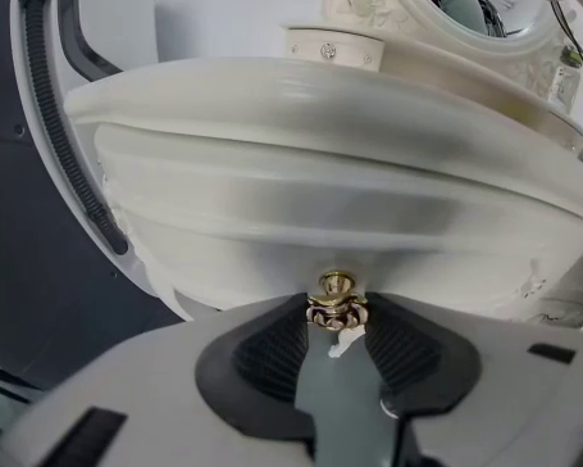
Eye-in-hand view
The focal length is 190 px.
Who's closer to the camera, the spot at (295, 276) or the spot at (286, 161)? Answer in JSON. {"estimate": "spot at (286, 161)"}
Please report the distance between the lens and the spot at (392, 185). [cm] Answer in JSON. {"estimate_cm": 6.8}
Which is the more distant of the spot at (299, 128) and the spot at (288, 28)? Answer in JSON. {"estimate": "spot at (288, 28)"}
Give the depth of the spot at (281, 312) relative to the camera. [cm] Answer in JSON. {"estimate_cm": 8.7}
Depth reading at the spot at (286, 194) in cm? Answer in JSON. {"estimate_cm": 8.0}
